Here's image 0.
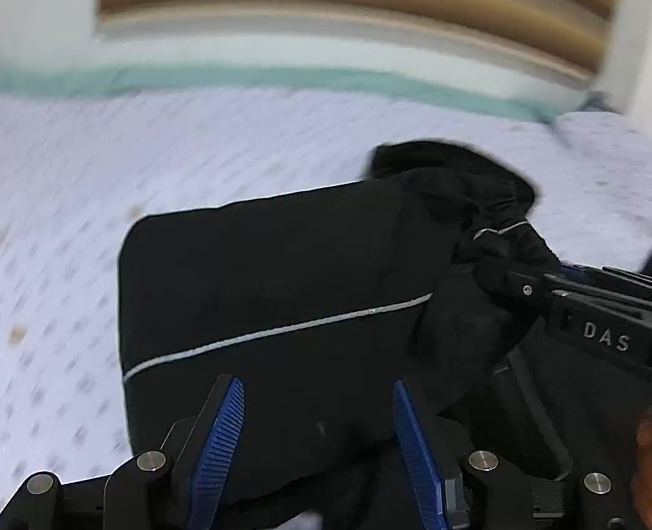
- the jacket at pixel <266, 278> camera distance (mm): 195
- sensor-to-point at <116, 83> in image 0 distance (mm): 715
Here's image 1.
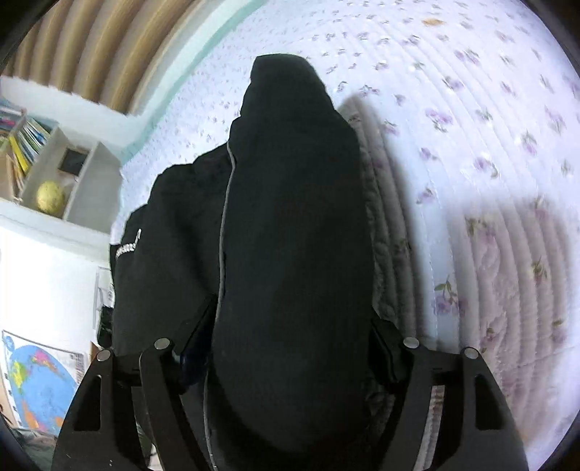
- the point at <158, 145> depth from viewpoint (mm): 739
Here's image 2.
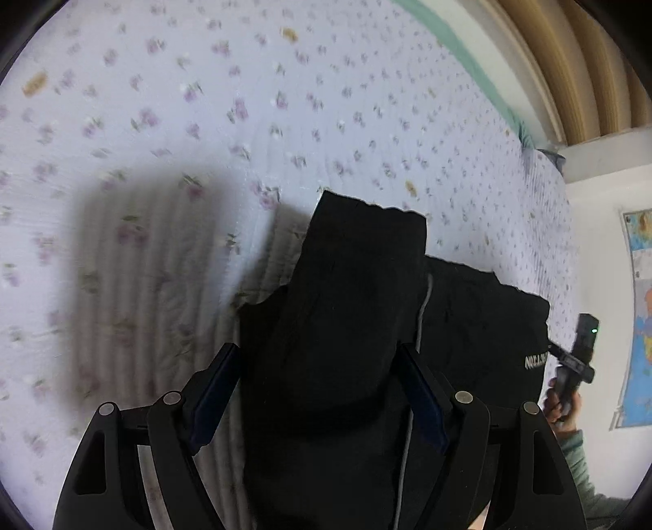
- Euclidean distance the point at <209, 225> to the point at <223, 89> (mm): 108
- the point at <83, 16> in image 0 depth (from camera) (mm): 669
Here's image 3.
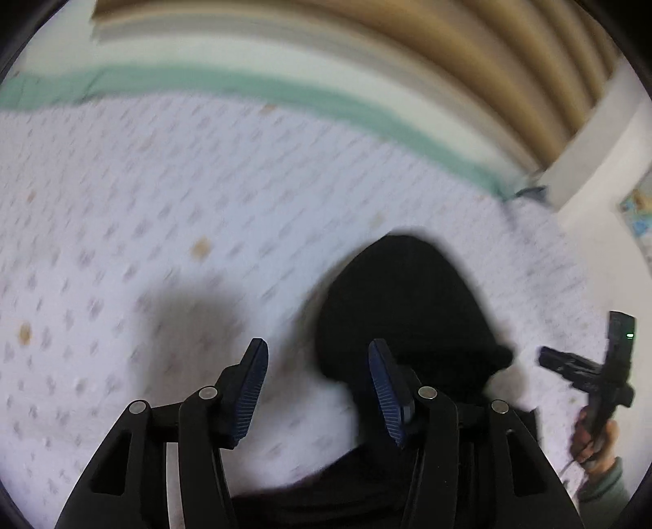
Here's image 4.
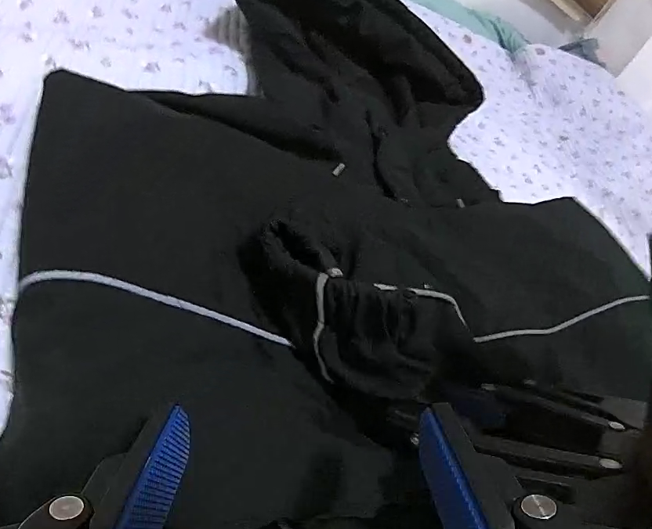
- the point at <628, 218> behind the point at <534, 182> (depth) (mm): 116
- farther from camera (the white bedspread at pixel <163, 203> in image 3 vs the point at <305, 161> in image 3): point at <305, 161> in image 3
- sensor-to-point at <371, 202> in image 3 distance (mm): 352
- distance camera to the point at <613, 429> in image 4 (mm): 120
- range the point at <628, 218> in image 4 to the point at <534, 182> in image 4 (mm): 268
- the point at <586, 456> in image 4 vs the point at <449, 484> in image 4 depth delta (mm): 29
